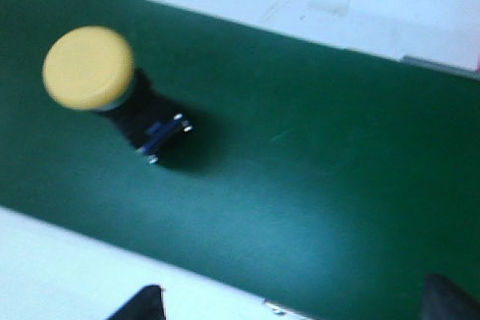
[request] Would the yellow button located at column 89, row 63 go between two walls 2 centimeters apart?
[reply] no
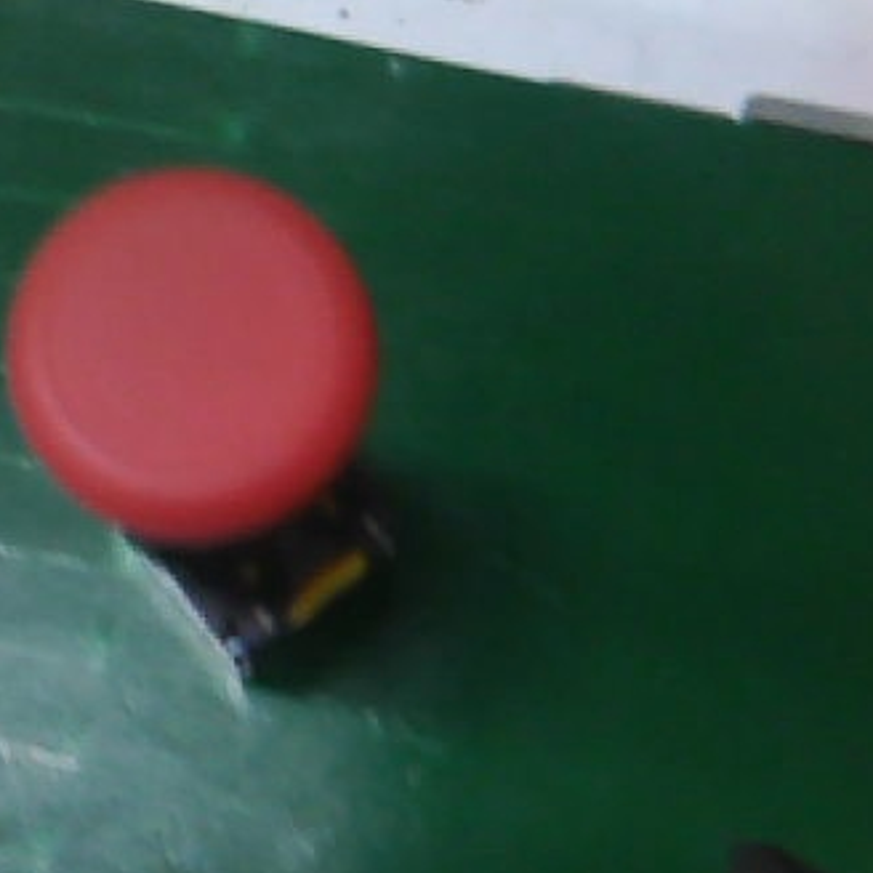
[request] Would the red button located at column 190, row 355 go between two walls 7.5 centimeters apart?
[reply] yes
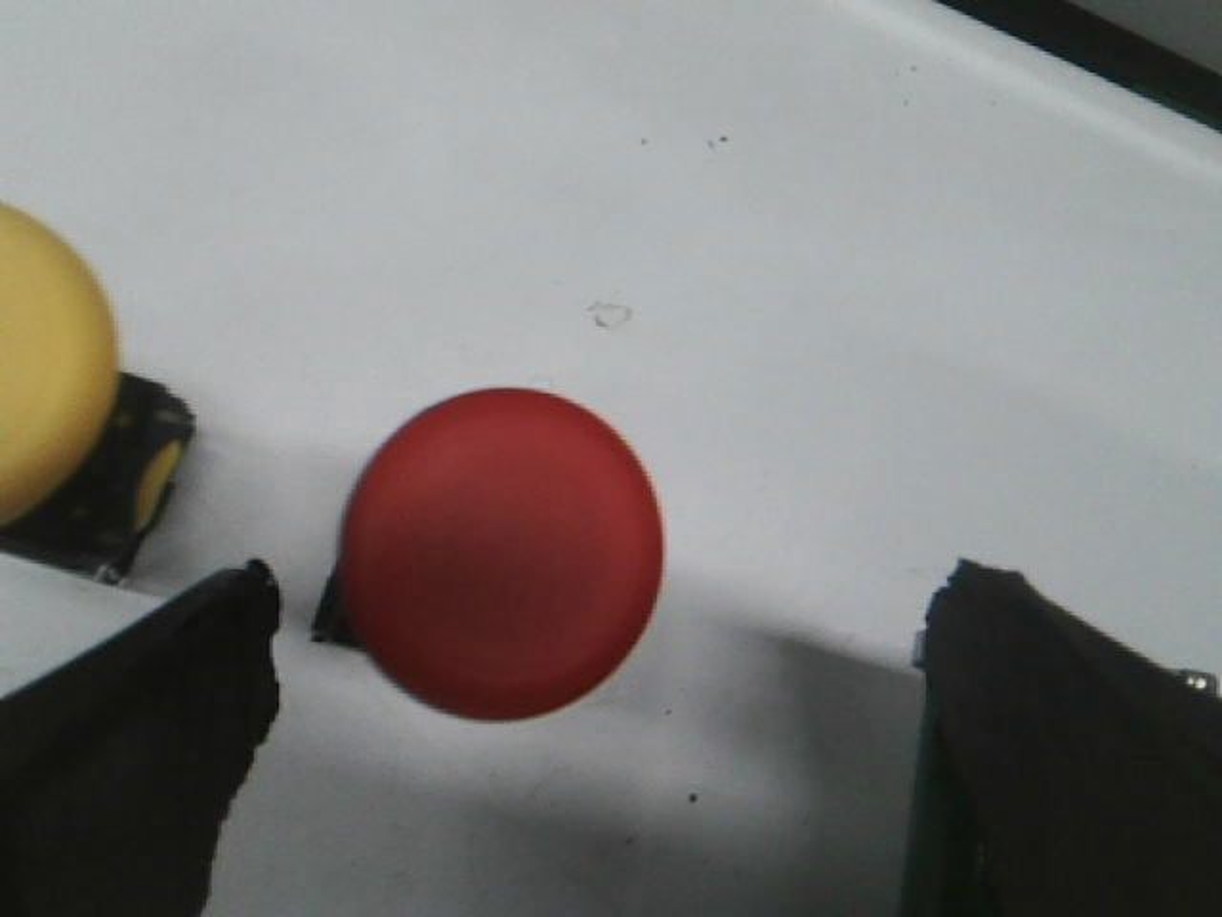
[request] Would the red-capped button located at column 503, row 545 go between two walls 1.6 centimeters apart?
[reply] no
